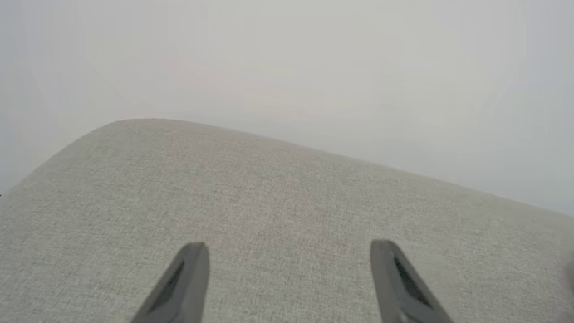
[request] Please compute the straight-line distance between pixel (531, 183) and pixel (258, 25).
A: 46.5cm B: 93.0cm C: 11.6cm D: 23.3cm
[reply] A: 46.5cm
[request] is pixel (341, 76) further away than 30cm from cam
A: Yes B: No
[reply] A: Yes
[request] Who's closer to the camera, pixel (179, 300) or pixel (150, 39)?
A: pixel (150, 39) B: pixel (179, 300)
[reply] B: pixel (179, 300)
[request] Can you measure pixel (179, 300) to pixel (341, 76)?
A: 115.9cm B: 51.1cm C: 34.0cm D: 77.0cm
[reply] B: 51.1cm
